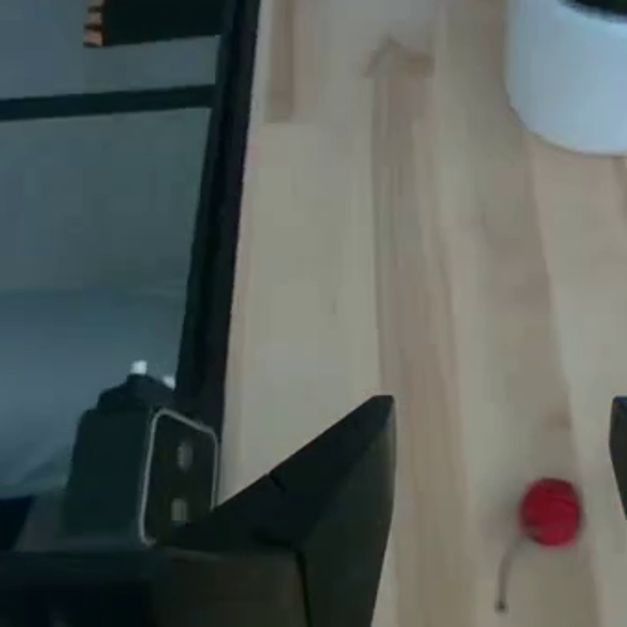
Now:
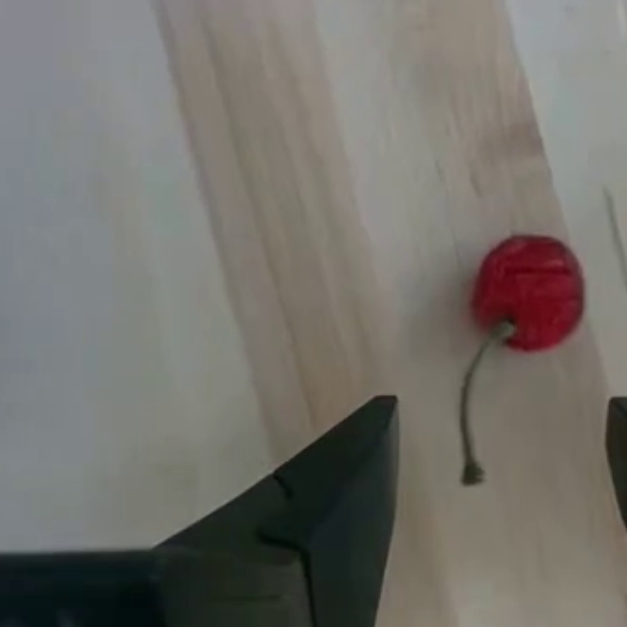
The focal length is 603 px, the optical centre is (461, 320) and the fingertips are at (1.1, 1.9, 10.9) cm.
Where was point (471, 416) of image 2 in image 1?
[508, 577]
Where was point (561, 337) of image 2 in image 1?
[566, 539]
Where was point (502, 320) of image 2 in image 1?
[531, 524]
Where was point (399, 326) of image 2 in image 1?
[475, 515]
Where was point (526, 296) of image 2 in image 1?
[546, 512]
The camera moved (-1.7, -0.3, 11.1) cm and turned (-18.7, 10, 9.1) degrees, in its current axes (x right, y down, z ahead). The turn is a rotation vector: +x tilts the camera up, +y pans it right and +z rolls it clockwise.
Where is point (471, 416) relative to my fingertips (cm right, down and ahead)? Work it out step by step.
In image 1: (508, 577)
Lens distortion: small
Corrected for the turn = (508, 577) rotated by (18.7, -10, -9.1) degrees = (424, 365)
Parallax in y = 365 - 416 = -51 px
Pixels from centre = 365 - 320 = 45 px
Depth = (focal length × move down - pixels from centre × move ahead) / parallax = (603 × (-0.3) - 45 × 11.1) / (-51) = (-180.9 - 499.5) / (-51) = -680.4 / (-51) = 13.3 cm
Right of the camera = (x - centre x) × depth / focal length = (471 - 461) × 13.3 / 603 = 0.2 cm
Down from the camera = (y - centre y) × depth / focal length = (416 - 320) × 13.3 / 603 = 2.1 cm
From the fingertips = (right, down, depth) - fingertips = (0.2, 2.1, 13.3) - (1.1, 1.9, 10.9) = (-0.9, 0.2, 2.4) cm
If I closed now, would that point be between the fingertips? no
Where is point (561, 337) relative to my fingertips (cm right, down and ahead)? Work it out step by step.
In image 1: (566, 539)
Lens distortion: small
Corrected for the turn = (566, 539) rotated by (18.7, -10, -9.1) degrees = (472, 322)
Parallax in x = 472 - 561 = -89 px
Pixels from centre = 472 - 461 = 11 px
Depth = (focal length × move right - pixels from centre × move ahead) / parallax = (603 × (-1.7) - 11 × 11.1) / (-89) = (-1025.1 - 122.1) / (-89) = -1147.2 / (-89) = 12.9 cm
Right of the camera = (x - centre x) × depth / focal length = (561 - 461) × 12.9 / 603 = 2.1 cm
Down from the camera = (y - centre y) × depth / focal length = (337 - 320) × 12.9 / 603 = 0.4 cm
From the fingertips = (right, down, depth) - fingertips = (2.1, 0.4, 12.9) - (1.1, 1.9, 10.9) = (1.0, -1.5, 2.0) cm
If I closed now, would that point be between the fingertips? no
